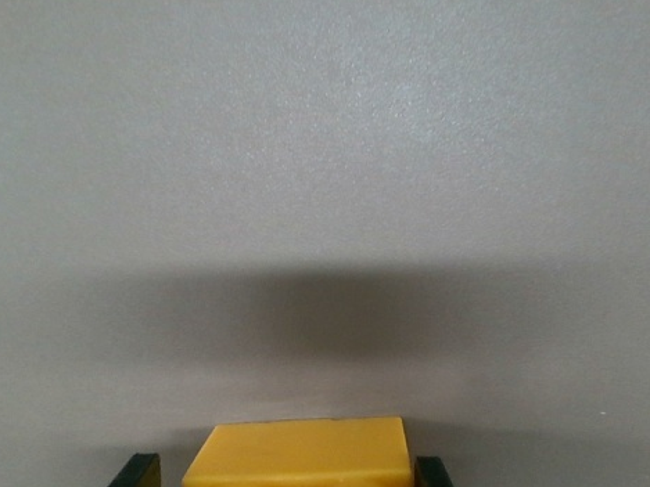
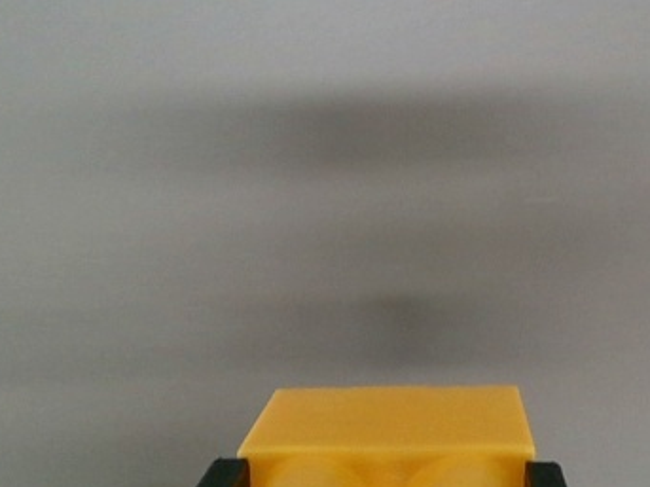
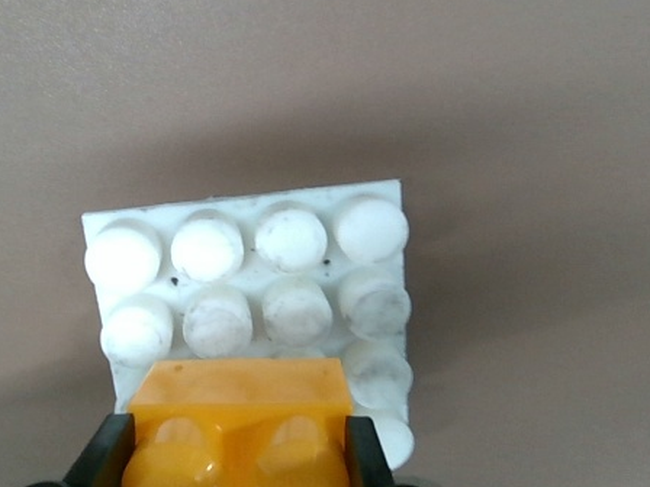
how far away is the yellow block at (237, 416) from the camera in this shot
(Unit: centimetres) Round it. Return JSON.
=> {"answer_cm": 15}
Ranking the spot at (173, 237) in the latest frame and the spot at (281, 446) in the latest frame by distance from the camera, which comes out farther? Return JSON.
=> {"answer": "spot at (173, 237) in the latest frame"}
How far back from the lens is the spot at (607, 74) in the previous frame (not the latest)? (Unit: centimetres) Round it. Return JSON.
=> {"answer_cm": 28}
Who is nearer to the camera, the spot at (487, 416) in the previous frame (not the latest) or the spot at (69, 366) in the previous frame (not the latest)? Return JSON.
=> {"answer": "spot at (487, 416) in the previous frame (not the latest)"}
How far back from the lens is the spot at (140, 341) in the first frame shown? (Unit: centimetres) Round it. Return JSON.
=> {"answer_cm": 17}
